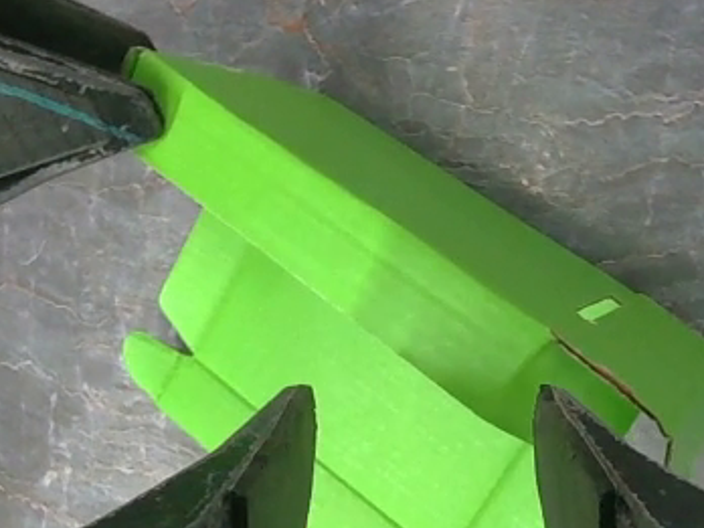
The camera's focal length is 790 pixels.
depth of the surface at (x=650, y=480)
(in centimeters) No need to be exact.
9 cm

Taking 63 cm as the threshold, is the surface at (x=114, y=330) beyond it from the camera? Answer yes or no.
no

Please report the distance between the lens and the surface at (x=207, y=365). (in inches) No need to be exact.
11 in

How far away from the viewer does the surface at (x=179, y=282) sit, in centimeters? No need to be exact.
28 cm

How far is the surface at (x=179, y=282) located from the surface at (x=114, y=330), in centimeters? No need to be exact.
6 cm

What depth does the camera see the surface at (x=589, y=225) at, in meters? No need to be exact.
0.22 m

